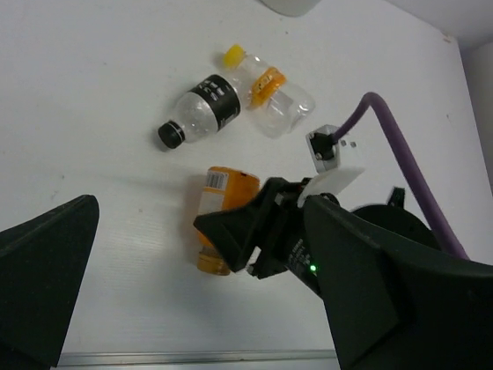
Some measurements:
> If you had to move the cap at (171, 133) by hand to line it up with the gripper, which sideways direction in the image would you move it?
right
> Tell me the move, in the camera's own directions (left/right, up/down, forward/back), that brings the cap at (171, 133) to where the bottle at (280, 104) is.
151 millimeters right, 55 millimeters up, 117 millimeters forward
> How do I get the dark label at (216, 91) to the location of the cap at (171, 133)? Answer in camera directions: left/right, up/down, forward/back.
53 millimeters left, 52 millimeters down, 12 millimeters back
